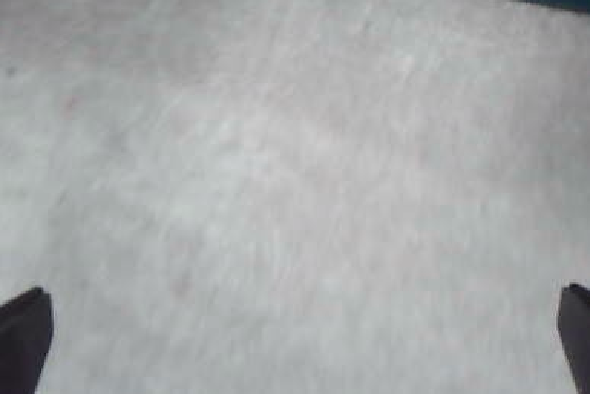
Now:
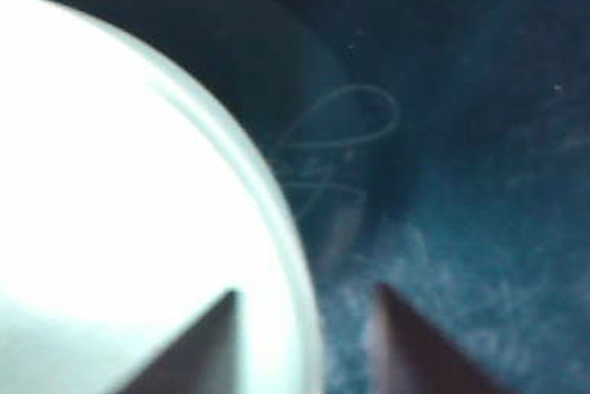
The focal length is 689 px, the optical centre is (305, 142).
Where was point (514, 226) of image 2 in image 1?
out of view
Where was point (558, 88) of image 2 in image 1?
out of view
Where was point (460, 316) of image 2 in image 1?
out of view
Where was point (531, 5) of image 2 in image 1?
out of view
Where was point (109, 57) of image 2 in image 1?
out of view
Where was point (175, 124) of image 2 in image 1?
out of view
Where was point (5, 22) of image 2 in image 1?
out of view
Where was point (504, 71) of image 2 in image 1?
out of view
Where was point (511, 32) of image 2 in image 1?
out of view
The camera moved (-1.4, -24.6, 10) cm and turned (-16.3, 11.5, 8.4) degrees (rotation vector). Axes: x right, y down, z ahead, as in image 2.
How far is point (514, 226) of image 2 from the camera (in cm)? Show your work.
Same point in image 1: out of view, so can't triangulate
Estimated depth: about 14.9 cm
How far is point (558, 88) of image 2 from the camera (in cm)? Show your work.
Same point in image 1: out of view, so can't triangulate
Estimated depth: about 14.2 cm
